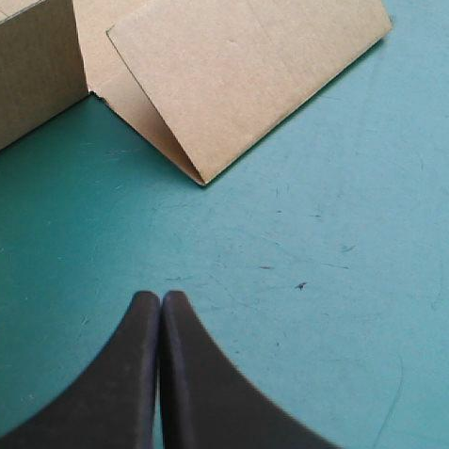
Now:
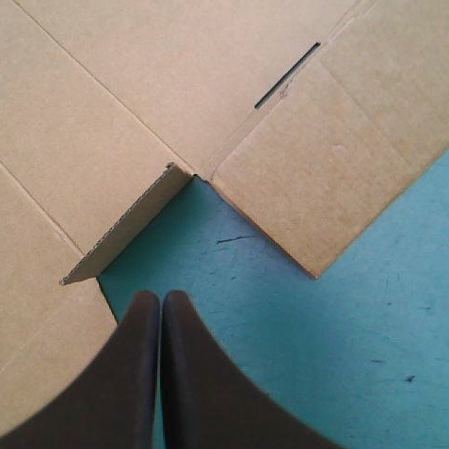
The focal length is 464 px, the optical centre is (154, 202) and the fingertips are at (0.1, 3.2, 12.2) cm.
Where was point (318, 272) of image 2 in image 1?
[208, 176]
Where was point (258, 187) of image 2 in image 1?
[154, 58]
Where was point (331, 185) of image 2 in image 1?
[225, 81]
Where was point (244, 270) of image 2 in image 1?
[129, 180]
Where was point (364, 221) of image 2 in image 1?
[256, 131]
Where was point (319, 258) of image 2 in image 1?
[210, 159]
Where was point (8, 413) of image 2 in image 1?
out of view
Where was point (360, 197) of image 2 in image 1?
[251, 102]
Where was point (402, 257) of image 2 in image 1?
[291, 170]
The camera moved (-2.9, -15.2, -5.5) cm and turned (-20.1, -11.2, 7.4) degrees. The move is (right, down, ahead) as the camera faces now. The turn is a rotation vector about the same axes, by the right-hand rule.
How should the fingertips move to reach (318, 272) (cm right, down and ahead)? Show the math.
Same point in image 1: (208, 176)
Lens distortion: small
Without the rotation = (208, 176) rotated by (20.1, 11.2, -7.4) degrees = (298, -18)
Disparity in y = -18 - 272 = -290 px
Pixels from centre = -18 - 202 = -220 px
Depth = (focal length × move down - pixels from centre × move ahead) / disparity = (464 × (-15.2) - (-220) × (-5.5)) / (-290) = (-7052.8 - 1210) / (-290) = -8262.8 / (-290) = 28.5 cm
Right of the camera = (x - centre x) × depth / focal length = (318 - 154) × 28.5 / 464 = 10.1 cm
Down from the camera = (y - centre y) × depth / focal length = (272 - 202) × 28.5 / 464 = 4.3 cm
From the fingertips = (right, down, depth) - fingertips = (10.1, 4.3, 28.5) - (0.1, 3.2, 12.2) = (10.0, 1.1, 16.3) cm
Between the fingers? no
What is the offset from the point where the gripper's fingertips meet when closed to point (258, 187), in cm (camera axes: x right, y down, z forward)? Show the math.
Same point in image 1: (154, 58)
Lens distortion: small
Without the rotation = (154, 58) rotated by (20.1, 11.2, -7.4) degrees = (221, -162)
Disparity in y = -162 - 187 = -349 px
Pixels from centre = -162 - 202 = -364 px
Depth = (focal length × move down - pixels from centre × move ahead) / disparity = (464 × (-15.2) - (-364) × (-5.5)) / (-349) = (-7052.8 - 2002) / (-349) = -9054.8 / (-349) = 25.9 cm
Right of the camera = (x - centre x) × depth / focal length = (258 - 154) × 25.9 / 464 = 5.8 cm
Down from the camera = (y - centre y) × depth / focal length = (187 - 202) × 25.9 / 464 = -0.8 cm
From the fingertips = (right, down, depth) - fingertips = (5.8, -0.8, 25.9) - (0.1, 3.2, 12.2) = (5.7, -4.0, 13.7) cm
Between the fingers? no
